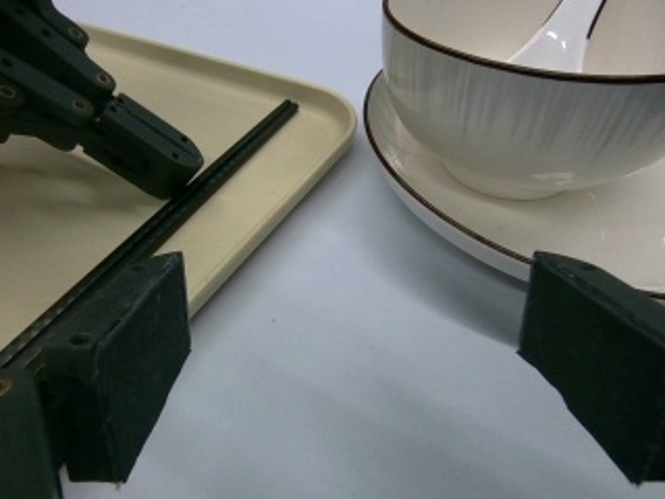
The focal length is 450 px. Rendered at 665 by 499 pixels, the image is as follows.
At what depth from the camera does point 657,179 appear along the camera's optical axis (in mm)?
192

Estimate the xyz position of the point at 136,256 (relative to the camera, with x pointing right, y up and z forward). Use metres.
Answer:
(-0.071, -0.003, 0.159)

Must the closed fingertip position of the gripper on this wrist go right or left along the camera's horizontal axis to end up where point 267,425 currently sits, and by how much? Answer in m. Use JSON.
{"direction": "left", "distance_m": 0.023}

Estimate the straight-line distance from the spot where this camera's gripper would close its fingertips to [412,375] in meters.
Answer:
0.04

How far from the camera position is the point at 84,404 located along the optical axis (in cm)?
6.0

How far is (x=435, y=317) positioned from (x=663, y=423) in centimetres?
8.3

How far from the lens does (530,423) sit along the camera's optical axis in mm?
123

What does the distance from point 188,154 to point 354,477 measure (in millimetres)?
132

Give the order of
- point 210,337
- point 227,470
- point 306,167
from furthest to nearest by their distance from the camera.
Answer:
point 306,167
point 210,337
point 227,470

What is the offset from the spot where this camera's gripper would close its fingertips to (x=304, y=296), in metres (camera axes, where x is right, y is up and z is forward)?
(-0.015, -0.010, 0.043)

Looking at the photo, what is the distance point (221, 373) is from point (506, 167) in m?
0.11

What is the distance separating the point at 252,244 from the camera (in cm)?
15.9

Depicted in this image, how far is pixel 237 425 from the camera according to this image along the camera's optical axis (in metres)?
0.12

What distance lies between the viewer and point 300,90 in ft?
0.77

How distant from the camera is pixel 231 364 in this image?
0.14 meters

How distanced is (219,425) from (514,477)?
78mm

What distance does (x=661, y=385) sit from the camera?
6.4cm

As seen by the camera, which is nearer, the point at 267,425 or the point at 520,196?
the point at 267,425

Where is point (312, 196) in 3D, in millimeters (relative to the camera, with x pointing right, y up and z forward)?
(-9, 22, 192)

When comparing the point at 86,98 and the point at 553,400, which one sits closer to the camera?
the point at 553,400

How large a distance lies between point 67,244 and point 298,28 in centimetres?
22.9

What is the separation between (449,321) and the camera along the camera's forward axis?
146mm

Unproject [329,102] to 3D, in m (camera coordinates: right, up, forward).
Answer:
(-0.002, 0.074, 0.227)

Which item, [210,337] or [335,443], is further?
[210,337]

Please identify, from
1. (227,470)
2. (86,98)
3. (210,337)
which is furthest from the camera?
(86,98)

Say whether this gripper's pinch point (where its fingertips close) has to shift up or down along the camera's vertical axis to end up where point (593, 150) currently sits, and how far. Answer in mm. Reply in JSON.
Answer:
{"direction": "up", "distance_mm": 35}

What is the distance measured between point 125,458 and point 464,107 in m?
0.12
